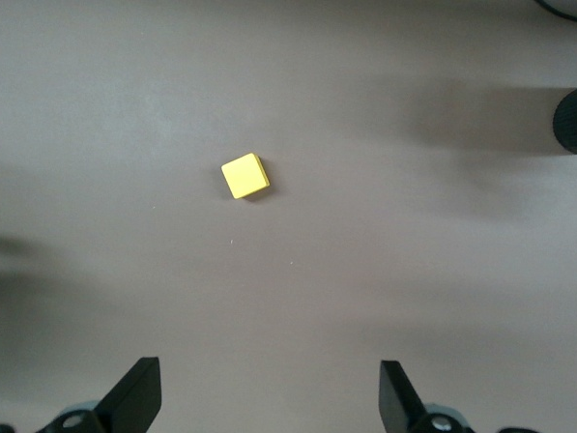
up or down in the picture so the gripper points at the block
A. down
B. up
B
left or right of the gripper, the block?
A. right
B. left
B
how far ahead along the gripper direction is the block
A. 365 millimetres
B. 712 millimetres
A
